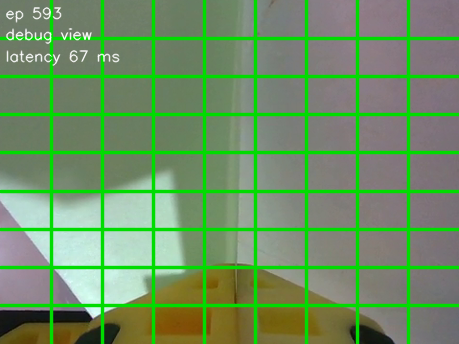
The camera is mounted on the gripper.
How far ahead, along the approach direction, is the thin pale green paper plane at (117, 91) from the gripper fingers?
48 mm
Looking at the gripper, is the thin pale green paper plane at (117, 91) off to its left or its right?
left
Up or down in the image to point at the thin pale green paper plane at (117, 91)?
up
